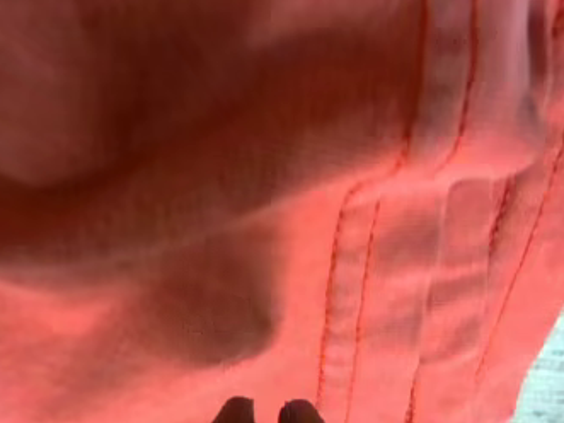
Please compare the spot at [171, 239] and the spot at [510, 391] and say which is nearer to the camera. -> spot at [171, 239]
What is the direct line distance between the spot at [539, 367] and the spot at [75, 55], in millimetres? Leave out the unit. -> 110
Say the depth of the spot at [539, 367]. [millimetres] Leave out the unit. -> 119
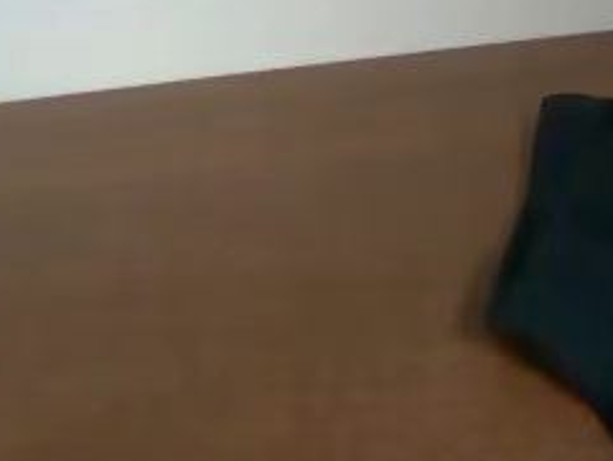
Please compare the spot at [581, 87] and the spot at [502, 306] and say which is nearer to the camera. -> spot at [502, 306]
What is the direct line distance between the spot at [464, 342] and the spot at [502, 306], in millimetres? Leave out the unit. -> 22
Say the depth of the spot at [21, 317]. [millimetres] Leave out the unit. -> 403
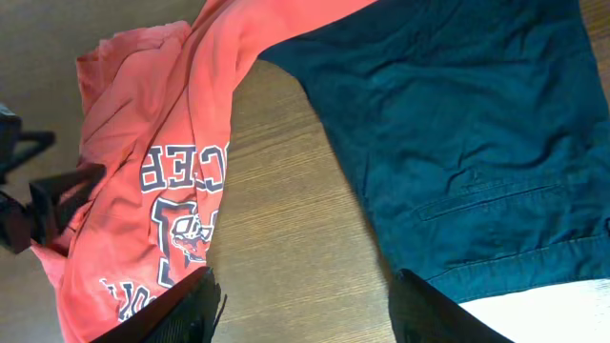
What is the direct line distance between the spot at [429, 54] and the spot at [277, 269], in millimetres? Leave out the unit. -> 282
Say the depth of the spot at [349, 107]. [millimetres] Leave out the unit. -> 322
